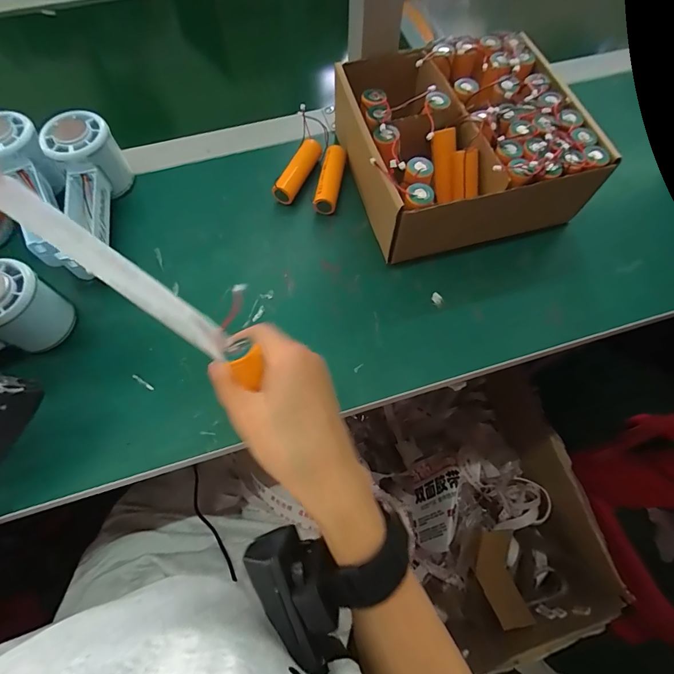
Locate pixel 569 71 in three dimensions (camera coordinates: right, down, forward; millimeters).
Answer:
(289, -330, 473)

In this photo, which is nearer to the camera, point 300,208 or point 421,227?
point 421,227

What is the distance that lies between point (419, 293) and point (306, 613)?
0.824 feet

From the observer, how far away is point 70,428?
29.7 centimetres

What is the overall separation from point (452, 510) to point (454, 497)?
20 mm

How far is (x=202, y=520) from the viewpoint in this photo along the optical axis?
1.363 ft

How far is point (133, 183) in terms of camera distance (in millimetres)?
391

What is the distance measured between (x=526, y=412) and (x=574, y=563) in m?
0.274

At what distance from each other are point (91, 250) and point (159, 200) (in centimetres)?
19.3

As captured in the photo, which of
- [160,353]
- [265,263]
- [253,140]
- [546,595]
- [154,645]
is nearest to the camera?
[154,645]

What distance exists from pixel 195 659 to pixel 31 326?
272 millimetres

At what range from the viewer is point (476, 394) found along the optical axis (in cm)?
86.4

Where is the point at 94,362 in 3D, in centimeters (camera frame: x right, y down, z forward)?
(-20.4, 2.1, 31.9)

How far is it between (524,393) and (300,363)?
28.91 inches

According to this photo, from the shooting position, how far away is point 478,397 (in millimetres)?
862

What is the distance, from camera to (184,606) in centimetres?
24.1

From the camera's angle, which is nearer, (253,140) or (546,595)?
(253,140)

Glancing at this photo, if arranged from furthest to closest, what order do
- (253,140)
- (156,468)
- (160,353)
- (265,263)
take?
(253,140), (265,263), (160,353), (156,468)

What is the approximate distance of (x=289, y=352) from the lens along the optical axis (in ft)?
0.707

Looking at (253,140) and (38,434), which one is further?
(253,140)

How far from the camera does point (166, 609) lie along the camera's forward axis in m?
0.235

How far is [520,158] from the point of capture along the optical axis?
313 millimetres

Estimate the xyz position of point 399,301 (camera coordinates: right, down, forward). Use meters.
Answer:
(0.056, -0.032, 0.342)
